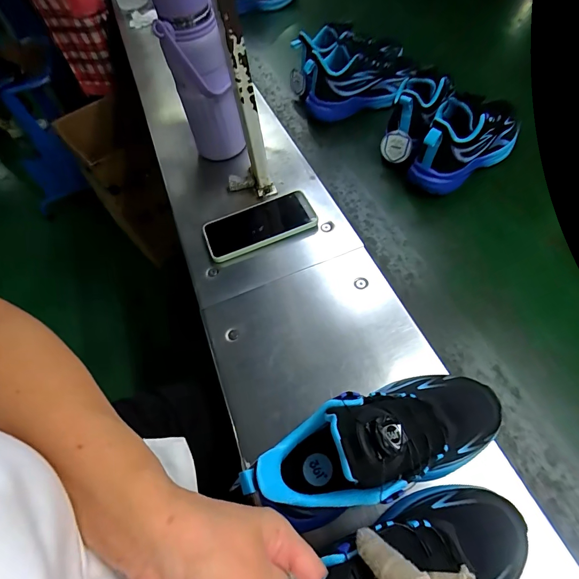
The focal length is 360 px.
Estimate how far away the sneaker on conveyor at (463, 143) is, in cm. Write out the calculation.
Endpoints: (483, 97), (435, 195)
Real span: about 16.6 cm
Apparent span = sqrt((483 - 435)^2 + (195 - 97)^2) = 109 px
Distance = focal length * real span / apparent span = 360 * 16.6 / 109 = 54.8 cm
